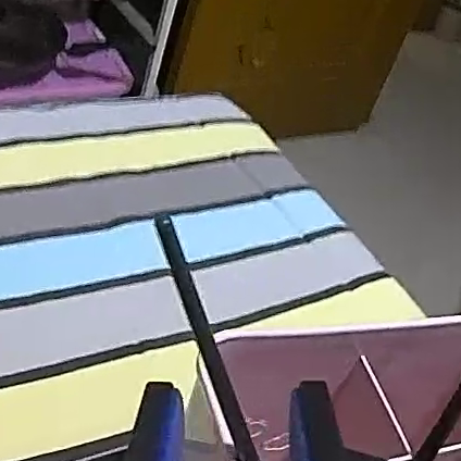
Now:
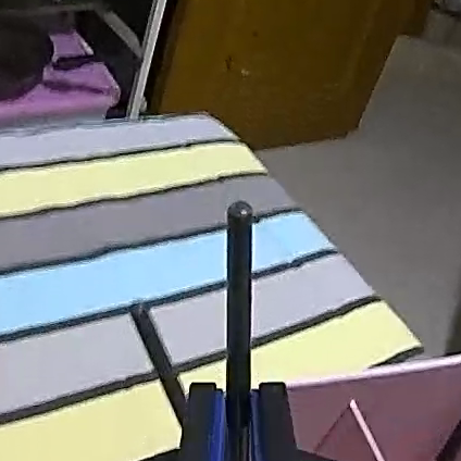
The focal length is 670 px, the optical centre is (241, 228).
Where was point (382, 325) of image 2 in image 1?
[391, 300]
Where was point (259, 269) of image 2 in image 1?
[269, 242]
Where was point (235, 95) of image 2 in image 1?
[247, 85]
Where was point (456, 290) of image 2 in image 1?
out of view
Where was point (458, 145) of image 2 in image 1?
out of view
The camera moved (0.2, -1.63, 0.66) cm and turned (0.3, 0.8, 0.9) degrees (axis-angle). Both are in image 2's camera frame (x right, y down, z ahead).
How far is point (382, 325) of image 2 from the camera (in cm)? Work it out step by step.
Match in image 1: (391, 300)
Lens distortion: small
With the camera's turn undone = (391, 300) rotated by (-0.3, -0.8, -0.9) degrees = (382, 301)
Parallax in y = 301 - 325 = -24 px
Pixels from centre = 301 - 228 = 73 px
Depth = (focal length * move down - pixels from centre * move ahead) / parallax = (670 * (-1.63) - 73 * 0.66) / (-24) = (-1092.1 - 48.18) / (-24) = -1140.28 / (-24) = 47.5 cm
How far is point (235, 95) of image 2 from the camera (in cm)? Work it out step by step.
Match in image 1: (247, 85)
Lens distortion: small
With the camera's turn undone = (247, 85) rotated by (-0.3, -0.8, -0.9) degrees = (235, 89)
Parallax in y = 89 - 95 = -6 px, too small to triangulate
Estimated depth ~ 174.1 cm
